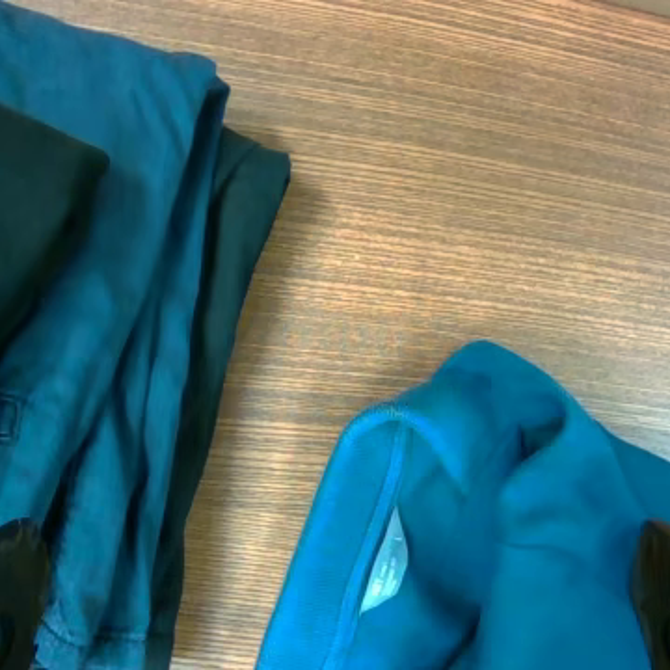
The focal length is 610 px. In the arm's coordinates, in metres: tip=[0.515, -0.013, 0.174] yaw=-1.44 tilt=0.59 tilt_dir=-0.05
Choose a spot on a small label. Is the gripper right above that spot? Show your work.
Small label: pixel (389, 566)
Spot straight below the gripper: (291, 458)
Gap right in the picture: about 0.041 m
Gap up in the picture: about -0.043 m
Picture right, in the arm's axes = (cos(yaw), sin(yaw)) = (cos(-1.44), sin(-1.44)) = (0.130, -0.991)
Picture up, in the arm's axes = (-sin(yaw), cos(yaw)) = (0.991, 0.130)
Move = gap right * picture right + gap up * picture up = 0.041 * (0.130, -0.991) + (-0.043) * (0.991, 0.130) = (-0.037, -0.046) m
Goal = tip + move = (0.515, -0.013) + (-0.037, -0.046) = (0.478, -0.059) m
Distance to move = sqrt((-0.037)^2 + (-0.046)^2) = 0.059 m
Lined up (within 0.02 m)? 0.059 >= 0.02, so no
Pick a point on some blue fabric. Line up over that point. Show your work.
Blue fabric: pixel (67, 436)
Spot straight below the gripper: (291, 458)
Gap right in the picture: about -0.074 m
Gap up in the picture: about 0.013 m
Picture right, in the arm's axes = (cos(yaw), sin(yaw)) = (cos(-1.44), sin(-1.44)) = (0.130, -0.991)
Picture up, in the arm's axes = (-sin(yaw), cos(yaw)) = (0.991, 0.130)
Move = gap right * picture right + gap up * picture up = -0.074 * (0.130, -0.991) + 0.013 * (0.991, 0.130) = (0.003, 0.075) m
Goal = tip + move = (0.515, -0.013) + (0.003, 0.075) = (0.518, 0.062) m
Distance to move = sqrt(0.003^2 + 0.075^2) = 0.075 m
Lined up already (within 0.02 m)? 0.075 >= 0.02, so no
